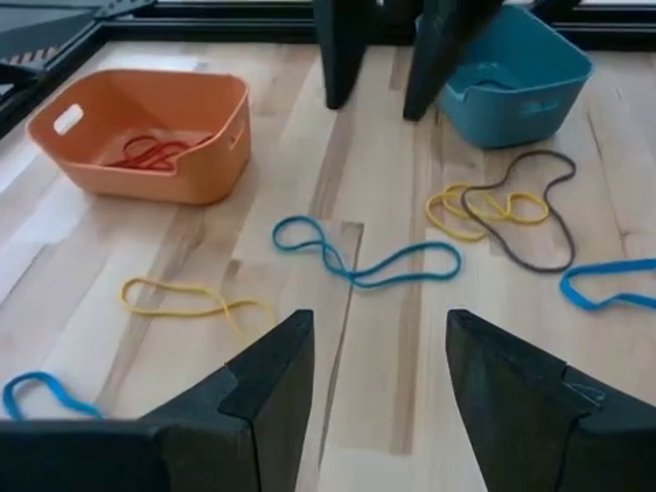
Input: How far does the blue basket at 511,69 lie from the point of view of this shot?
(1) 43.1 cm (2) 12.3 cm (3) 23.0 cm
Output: 1
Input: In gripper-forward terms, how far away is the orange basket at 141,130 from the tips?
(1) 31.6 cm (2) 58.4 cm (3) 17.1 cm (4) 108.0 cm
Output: 1
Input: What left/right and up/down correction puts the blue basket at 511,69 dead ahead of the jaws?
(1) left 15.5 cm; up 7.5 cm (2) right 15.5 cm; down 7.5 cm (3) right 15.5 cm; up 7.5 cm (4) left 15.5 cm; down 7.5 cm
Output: 3
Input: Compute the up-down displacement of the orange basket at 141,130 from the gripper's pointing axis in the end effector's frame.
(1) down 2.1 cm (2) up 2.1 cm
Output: 2
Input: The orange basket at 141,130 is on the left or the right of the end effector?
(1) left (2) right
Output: 1
